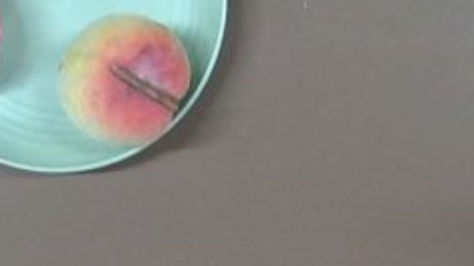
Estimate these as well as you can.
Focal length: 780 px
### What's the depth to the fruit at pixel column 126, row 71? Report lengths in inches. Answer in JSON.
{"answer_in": 18.7}

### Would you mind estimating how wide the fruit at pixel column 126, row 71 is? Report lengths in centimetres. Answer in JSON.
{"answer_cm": 7.6}

